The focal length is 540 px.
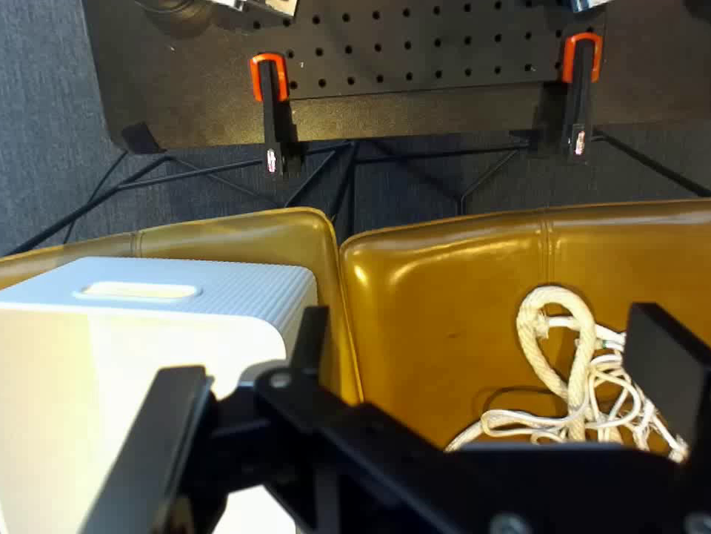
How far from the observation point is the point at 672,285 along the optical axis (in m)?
0.575

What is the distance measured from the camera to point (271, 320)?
1.394 feet

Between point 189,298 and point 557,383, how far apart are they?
1.366 ft

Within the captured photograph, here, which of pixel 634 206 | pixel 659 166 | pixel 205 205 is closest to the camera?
pixel 634 206

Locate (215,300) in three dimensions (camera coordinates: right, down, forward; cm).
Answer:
(-11.9, 2.9, 46.8)

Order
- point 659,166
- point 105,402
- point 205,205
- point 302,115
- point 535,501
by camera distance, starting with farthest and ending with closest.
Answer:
point 205,205 > point 659,166 > point 105,402 > point 302,115 > point 535,501

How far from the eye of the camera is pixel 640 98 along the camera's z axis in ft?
1.550

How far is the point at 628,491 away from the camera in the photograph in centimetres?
8.3

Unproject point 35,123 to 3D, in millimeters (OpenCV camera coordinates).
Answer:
(-744, -335, 1307)

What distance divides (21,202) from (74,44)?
404 mm

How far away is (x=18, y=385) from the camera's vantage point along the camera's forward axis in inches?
21.61

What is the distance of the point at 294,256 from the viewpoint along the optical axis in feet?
1.879

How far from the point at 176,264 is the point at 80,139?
0.920 m

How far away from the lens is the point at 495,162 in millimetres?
1268

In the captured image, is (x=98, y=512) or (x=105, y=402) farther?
(x=105, y=402)

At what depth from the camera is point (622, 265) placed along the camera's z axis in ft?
1.895

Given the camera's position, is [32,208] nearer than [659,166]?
No

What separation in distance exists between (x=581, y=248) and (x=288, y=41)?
36.3 cm

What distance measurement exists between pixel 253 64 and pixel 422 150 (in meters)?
0.848

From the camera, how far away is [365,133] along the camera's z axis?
49.4 cm

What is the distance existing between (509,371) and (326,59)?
1.299 ft

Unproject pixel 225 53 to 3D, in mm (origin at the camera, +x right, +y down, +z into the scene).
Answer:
(-112, -185, 476)

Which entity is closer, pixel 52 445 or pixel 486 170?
pixel 52 445
